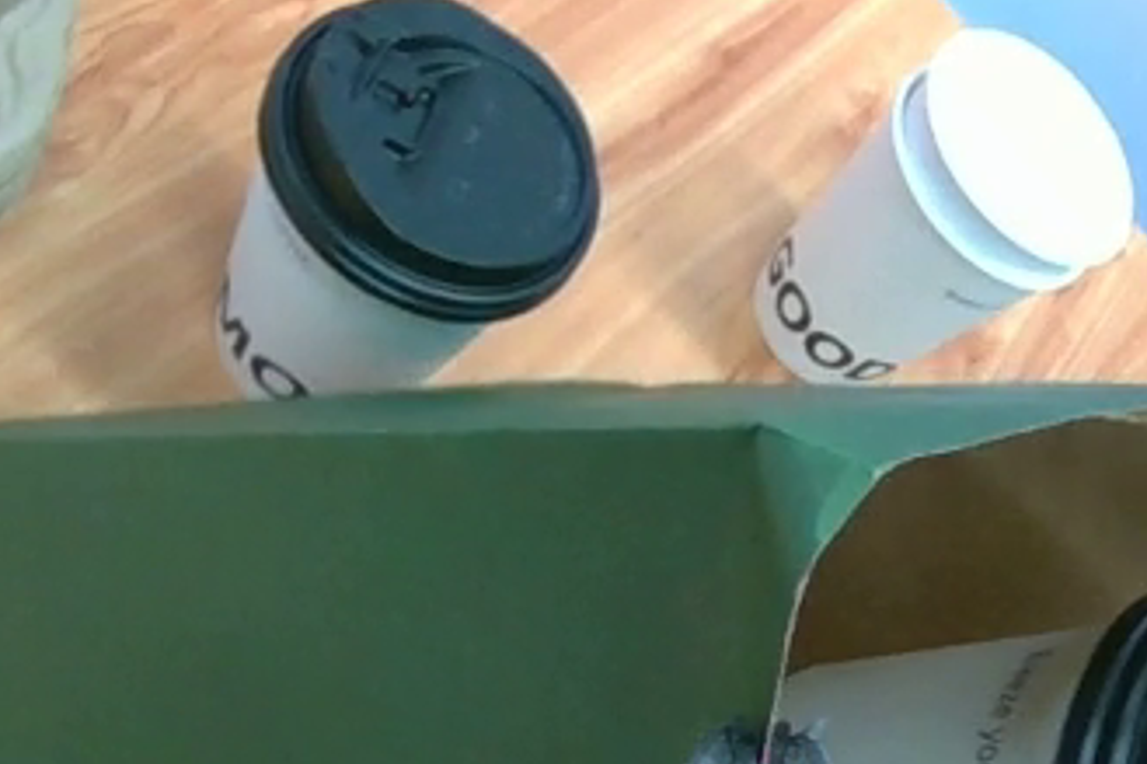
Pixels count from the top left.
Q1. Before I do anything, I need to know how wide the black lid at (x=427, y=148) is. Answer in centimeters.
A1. 8.7

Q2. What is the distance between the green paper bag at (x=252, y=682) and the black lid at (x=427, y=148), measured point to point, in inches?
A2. 8.6

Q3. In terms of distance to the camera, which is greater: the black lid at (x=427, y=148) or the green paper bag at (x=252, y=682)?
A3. black lid

